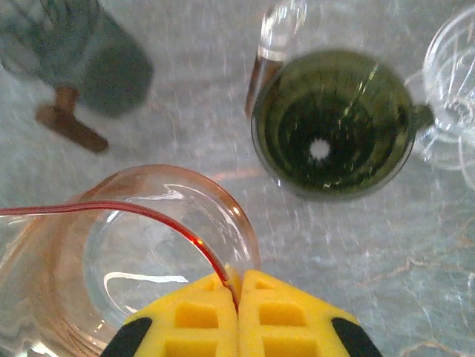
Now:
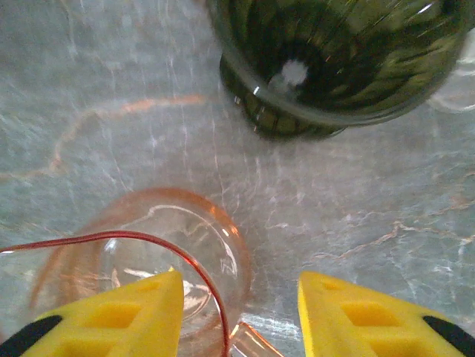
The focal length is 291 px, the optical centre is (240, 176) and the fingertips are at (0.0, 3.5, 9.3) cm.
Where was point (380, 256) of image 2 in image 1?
[396, 284]
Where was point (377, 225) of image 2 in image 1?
[391, 260]
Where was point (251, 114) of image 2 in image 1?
[288, 181]
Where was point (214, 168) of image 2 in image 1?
[266, 219]
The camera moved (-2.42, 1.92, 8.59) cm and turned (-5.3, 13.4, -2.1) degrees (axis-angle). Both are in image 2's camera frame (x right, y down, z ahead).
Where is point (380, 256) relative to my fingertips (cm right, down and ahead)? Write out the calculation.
Match in image 1: (396, 284)
Lens distortion: small
With the camera's turn undone = (396, 284) rotated by (5.3, -13.4, 2.1) degrees = (311, 250)
Parallax in x = 311 − 380 = -69 px
Pixels from centre = 311 − 240 = 71 px
Depth = (focal length × move right − pixels from centre × move ahead) / parallax = (291 × (-2.42) − 71 × 8.59) / (-69) = (-704.22 − 609.89) / (-69) = -1314.11 / (-69) = 19.0 cm
Right of the camera = (x − centre x) × depth / focal length = (380 − 240) × 19.0 / 291 = 9.1 cm
Down from the camera = (y − centre y) × depth / focal length = (256 − 176) × 19.0 / 291 = 5.2 cm
Offset = (right, down, depth) − fingertips = (9.1, 5.2, 19.0) − (0.0, 3.5, 9.3) = (9.1, 1.7, 9.7) cm
Between the fingers? no
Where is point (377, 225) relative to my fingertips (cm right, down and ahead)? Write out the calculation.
Match in image 1: (391, 260)
Lens distortion: small
With the camera's turn undone = (391, 260) rotated by (5.3, -13.4, 2.1) degrees = (308, 229)
Parallax in x = 308 − 377 = -69 px
Pixels from centre = 308 − 240 = 68 px
Depth = (focal length × move right − pixels from centre × move ahead) / parallax = (291 × (-2.42) − 68 × 8.59) / (-69) = (-704.22 − 584.12) / (-69) = -1288.34 / (-69) = 18.7 cm
Right of the camera = (x − centre x) × depth / focal length = (377 − 240) × 18.7 / 291 = 8.8 cm
Down from the camera = (y − centre y) × depth / focal length = (225 − 176) × 18.7 / 291 = 3.1 cm
Offset = (right, down, depth) − fingertips = (8.8, 3.1, 18.7) − (0.0, 3.5, 9.3) = (8.8, -0.4, 9.4) cm
Between the fingers? no
